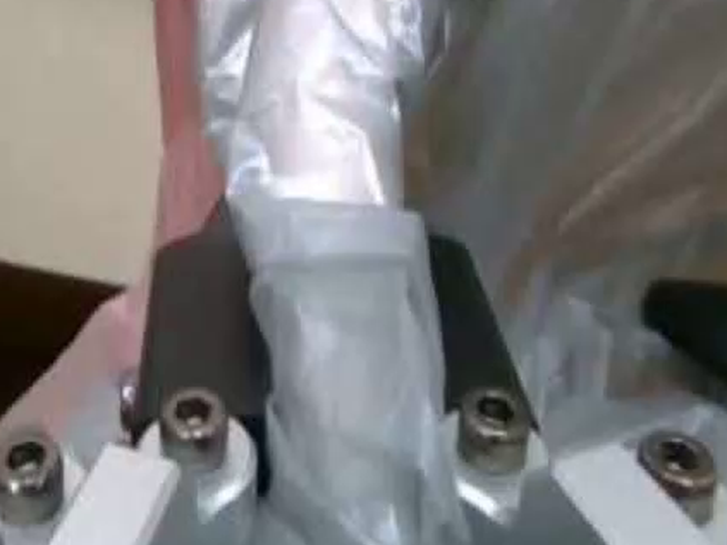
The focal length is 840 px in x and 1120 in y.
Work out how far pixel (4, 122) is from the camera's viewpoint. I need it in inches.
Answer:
12.4 in
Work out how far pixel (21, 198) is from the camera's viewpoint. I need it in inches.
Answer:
12.9 in
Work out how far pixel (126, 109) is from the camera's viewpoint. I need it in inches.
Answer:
12.8 in
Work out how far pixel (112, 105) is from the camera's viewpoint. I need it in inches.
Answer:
12.7 in
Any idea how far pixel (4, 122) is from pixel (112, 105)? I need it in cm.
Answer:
4.3 cm
